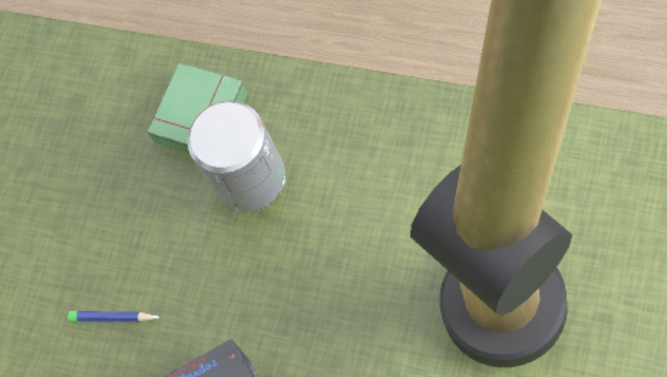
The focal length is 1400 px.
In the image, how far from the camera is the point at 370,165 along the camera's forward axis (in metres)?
1.392

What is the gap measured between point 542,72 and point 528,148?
0.280ft

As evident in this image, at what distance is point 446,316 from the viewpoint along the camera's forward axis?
1.284 meters

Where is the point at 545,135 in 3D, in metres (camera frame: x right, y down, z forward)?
(0.144, -0.036, 0.964)

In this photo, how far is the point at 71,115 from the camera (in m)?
1.472

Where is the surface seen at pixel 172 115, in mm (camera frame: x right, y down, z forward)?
(-163, -74, 1418)

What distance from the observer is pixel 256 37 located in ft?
7.570

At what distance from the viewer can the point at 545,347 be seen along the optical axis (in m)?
1.273

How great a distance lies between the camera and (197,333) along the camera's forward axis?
1.356 m

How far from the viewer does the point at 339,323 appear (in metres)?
1.336

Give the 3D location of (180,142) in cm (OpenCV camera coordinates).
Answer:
(-15.4, -4.6, 140.7)

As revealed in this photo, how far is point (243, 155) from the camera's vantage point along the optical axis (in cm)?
129.7

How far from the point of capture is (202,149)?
4.285ft
